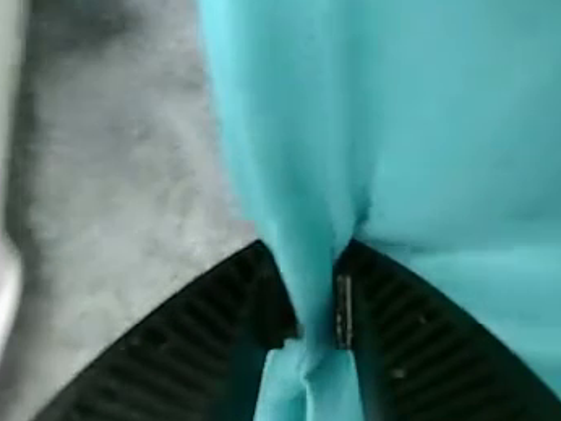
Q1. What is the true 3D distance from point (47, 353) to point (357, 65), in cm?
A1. 9.2 cm.

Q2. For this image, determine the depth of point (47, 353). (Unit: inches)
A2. 6.1 in.

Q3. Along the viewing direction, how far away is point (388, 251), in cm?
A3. 12.4 cm.

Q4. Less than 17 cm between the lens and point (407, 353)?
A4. Yes.

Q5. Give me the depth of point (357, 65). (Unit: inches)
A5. 4.0 in.

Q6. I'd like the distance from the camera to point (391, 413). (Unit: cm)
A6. 8.9 cm.

